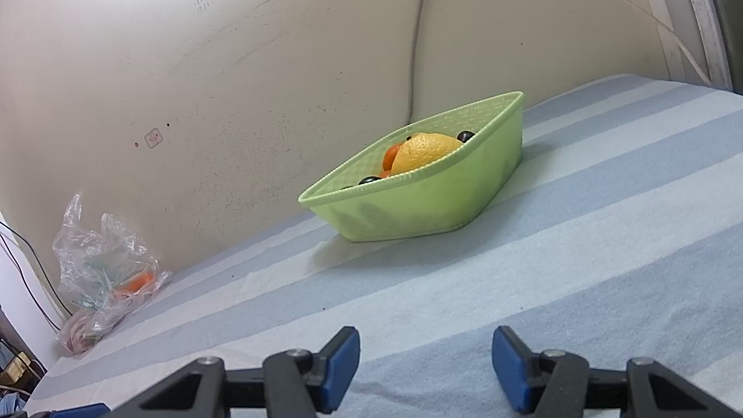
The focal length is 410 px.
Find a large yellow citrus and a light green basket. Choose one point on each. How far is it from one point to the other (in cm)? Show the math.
Large yellow citrus: at (426, 150), depth: about 27.5 cm
Light green basket: at (434, 210), depth: about 26.8 cm
Gap in the image plane: about 4.3 cm
Depth gap = 27.5 - 26.8 = 0.7 cm
Straight-line distance = sqrt(gap in the image plane^2 + depth gap^2) = sqrt(4.3^2 + 0.7^2) = 4.4 cm
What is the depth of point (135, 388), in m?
0.287
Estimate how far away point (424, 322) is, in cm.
20.8
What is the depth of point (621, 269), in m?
0.172
